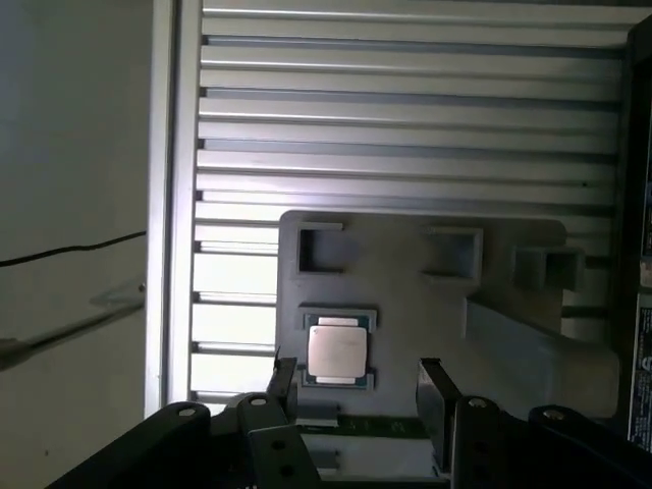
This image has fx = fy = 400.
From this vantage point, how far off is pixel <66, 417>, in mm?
1183
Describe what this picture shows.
A black robot gripper is above a grey holder plate with computer parts in it, resting on a ribbed metal surface.
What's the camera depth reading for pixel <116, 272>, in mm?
1159
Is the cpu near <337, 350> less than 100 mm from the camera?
No.
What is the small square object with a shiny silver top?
It is a computer processor (CPU).
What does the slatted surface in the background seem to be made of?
Metal, probably aluminium.
